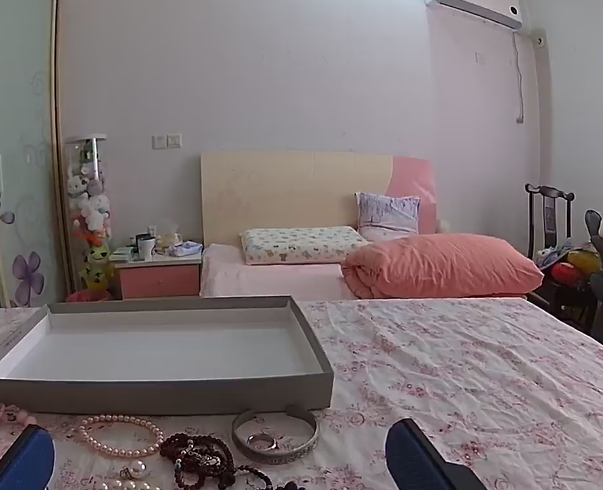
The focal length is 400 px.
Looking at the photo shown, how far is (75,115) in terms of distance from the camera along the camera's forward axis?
6.922 ft

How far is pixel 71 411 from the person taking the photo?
272 millimetres

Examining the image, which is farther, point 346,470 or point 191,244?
point 191,244

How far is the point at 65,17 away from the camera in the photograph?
6.481ft

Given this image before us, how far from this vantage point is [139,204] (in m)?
2.290

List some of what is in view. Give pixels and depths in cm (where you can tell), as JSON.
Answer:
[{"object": "wide silver cuff", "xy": [277, 441], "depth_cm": 27.0}, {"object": "shallow grey tray", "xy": [157, 392], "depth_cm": 28.4}, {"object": "pink pearl bracelet", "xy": [121, 435]}]

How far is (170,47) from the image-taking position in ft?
7.123

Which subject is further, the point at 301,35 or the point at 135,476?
the point at 301,35

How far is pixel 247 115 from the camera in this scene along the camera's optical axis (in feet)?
7.682

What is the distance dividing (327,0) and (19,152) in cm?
207.4

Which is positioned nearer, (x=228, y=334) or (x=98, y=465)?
(x=98, y=465)

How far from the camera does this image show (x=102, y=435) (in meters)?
0.255

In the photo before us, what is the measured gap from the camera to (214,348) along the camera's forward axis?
0.418 meters

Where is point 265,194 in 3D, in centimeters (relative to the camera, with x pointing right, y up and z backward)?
(-20.6, 30.2, -237.3)

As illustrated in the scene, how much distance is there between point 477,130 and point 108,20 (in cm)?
257.8

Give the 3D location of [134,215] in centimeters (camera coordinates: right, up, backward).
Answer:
(-100.1, 20.3, -229.2)

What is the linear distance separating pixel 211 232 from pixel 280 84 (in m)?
1.020

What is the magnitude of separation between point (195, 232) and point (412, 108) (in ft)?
5.430
